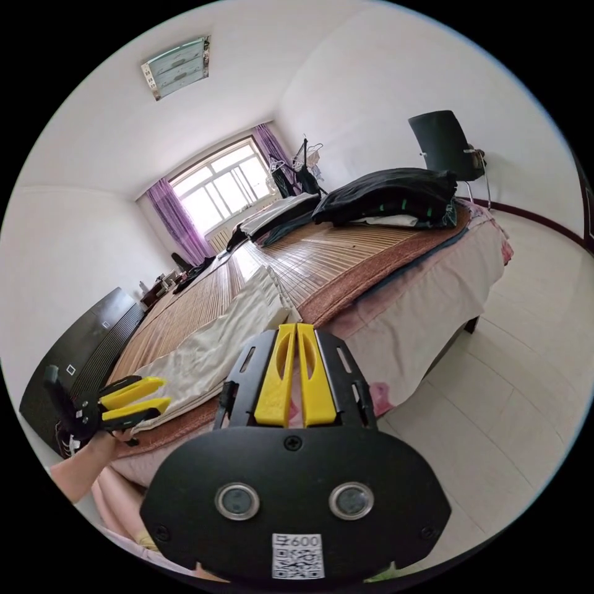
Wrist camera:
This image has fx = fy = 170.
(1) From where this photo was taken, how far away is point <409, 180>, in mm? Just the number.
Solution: 309
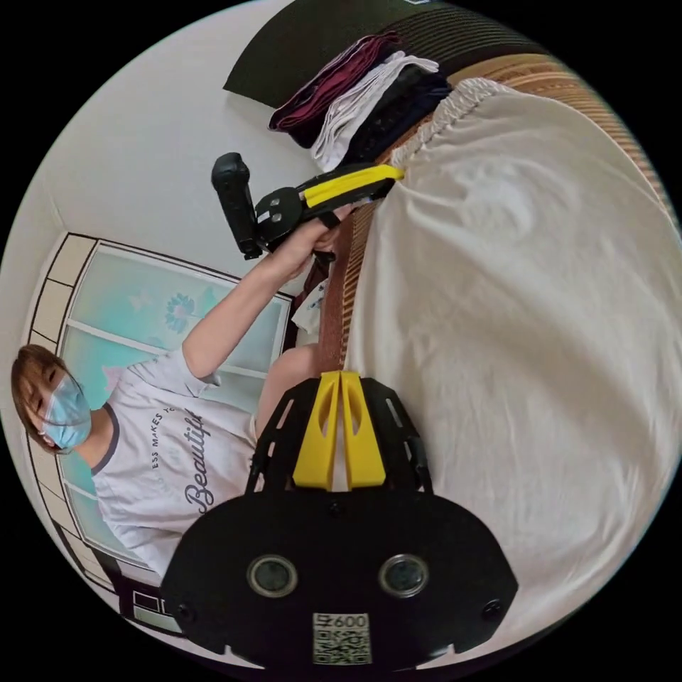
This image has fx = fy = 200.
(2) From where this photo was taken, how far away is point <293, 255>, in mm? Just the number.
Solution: 209
